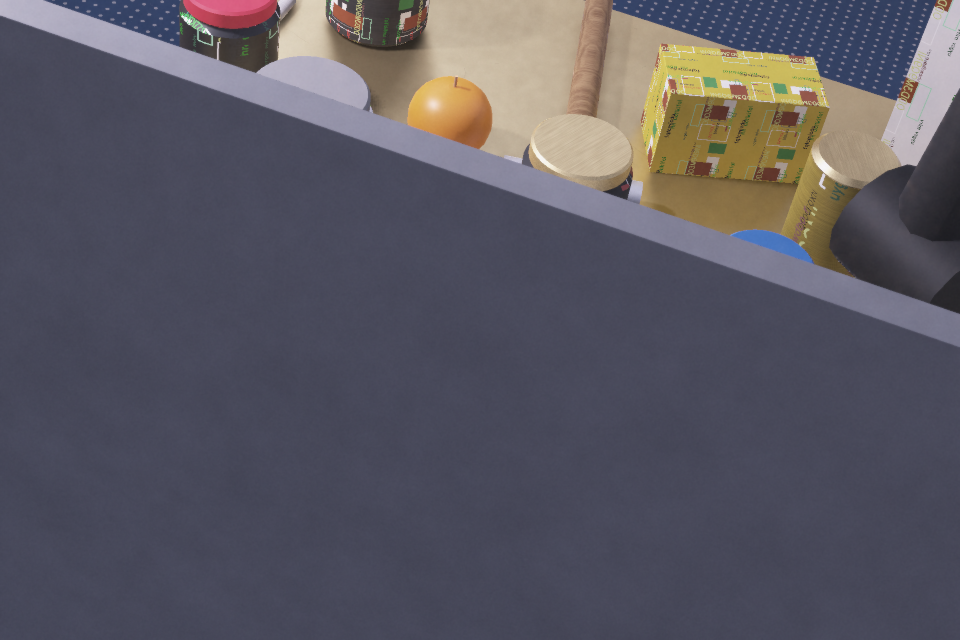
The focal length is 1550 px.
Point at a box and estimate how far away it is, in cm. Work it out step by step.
Pixel: (732, 113)
Edges: (644, 106), (823, 122)
Span in the image = sqrt((823 - 644)^2 + (122 - 106)^2) = 180 px
Physical span: about 14.5 cm
Depth = focal length * physical span / span in the image = 1550 * 14.5 / 180 = 124.9 cm
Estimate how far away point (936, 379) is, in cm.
64.2
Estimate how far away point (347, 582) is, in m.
0.886
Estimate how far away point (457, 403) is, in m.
0.756
